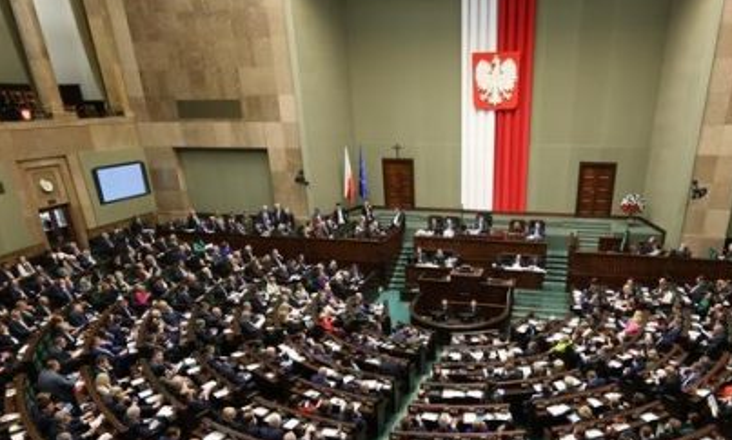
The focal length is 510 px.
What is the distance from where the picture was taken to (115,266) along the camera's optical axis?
1698 cm

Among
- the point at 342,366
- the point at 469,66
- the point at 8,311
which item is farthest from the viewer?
the point at 469,66

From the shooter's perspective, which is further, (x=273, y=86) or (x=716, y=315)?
(x=273, y=86)

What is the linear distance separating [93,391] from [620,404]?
27.2ft

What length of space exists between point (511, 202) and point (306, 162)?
821cm

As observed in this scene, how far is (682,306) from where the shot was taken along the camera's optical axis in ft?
35.4

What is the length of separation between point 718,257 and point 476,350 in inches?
337

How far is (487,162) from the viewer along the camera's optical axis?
20641 millimetres

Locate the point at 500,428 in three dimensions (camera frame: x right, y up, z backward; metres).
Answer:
(2.09, -3.22, -7.41)

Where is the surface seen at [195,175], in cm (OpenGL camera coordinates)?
(-631, 157, -2131)

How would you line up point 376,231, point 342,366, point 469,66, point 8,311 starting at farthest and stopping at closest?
point 469,66, point 376,231, point 8,311, point 342,366

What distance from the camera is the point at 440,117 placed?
68.7 ft

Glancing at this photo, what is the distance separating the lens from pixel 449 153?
21087mm

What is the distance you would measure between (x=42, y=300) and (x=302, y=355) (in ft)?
23.6

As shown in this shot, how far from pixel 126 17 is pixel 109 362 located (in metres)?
14.5

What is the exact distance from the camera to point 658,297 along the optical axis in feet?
38.9

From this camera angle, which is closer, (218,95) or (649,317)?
(649,317)

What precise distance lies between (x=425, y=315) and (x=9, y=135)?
42.8 ft

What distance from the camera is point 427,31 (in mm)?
20527

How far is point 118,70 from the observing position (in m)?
20.9

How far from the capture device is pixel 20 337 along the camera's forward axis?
38.4 ft

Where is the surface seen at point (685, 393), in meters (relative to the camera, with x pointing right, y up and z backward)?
(5.12, -2.76, -7.27)

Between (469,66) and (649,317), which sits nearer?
(649,317)
